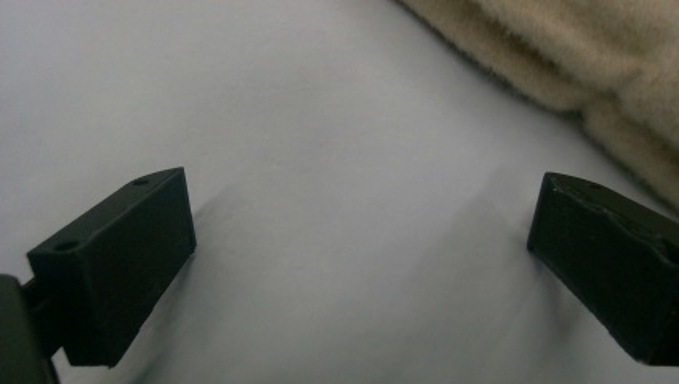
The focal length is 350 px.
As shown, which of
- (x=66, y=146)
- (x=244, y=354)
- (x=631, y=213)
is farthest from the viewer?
(x=66, y=146)

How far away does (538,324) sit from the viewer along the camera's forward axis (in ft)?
0.299

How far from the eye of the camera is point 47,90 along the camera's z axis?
0.116 m

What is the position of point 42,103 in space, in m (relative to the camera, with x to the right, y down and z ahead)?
(-0.099, -0.030, 0.114)

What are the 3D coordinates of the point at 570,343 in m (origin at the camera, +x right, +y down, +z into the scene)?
(0.060, 0.039, 0.090)

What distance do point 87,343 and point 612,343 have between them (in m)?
0.119

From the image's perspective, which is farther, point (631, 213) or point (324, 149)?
point (324, 149)

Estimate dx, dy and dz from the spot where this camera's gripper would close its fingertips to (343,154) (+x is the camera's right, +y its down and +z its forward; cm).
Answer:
(-0.4, -0.7, 0.2)

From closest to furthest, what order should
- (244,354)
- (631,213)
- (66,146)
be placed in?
(631,213) → (244,354) → (66,146)

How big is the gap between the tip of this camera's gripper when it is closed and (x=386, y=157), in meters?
0.012

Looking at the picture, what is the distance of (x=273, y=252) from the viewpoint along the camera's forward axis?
0.319ft

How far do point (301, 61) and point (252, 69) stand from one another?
0.018 m

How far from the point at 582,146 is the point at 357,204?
78 millimetres

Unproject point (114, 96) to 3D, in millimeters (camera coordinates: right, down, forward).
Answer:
(-76, -32, 116)

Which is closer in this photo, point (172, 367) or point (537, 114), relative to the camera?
point (172, 367)

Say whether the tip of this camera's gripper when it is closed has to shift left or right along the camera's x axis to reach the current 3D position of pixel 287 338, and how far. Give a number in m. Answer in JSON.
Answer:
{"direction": "left", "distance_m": 0.018}

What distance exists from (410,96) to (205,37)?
0.078 meters

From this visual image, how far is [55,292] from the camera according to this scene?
0.180ft

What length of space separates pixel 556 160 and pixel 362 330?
0.082m

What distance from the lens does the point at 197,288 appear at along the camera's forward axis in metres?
0.093

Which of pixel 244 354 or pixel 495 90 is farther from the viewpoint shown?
pixel 495 90

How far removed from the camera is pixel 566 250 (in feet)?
0.252

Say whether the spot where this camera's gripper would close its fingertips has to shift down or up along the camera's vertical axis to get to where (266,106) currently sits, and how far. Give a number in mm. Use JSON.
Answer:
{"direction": "up", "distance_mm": 24}

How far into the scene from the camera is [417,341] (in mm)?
89

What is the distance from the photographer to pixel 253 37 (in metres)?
0.128

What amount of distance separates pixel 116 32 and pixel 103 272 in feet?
0.358

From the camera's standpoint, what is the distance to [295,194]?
104 millimetres
